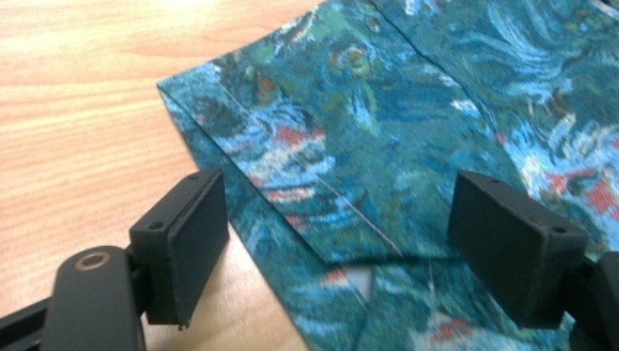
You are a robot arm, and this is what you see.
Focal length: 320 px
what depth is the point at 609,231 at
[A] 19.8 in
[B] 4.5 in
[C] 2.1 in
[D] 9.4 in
B
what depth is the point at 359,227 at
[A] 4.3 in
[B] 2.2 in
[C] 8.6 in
A
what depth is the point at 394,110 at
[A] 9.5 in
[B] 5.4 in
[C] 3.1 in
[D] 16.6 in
B
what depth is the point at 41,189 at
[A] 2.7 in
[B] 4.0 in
B
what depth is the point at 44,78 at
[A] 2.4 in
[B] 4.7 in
B
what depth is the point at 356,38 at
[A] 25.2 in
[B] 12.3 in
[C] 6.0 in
C
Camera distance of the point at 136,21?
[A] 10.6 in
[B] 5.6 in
B
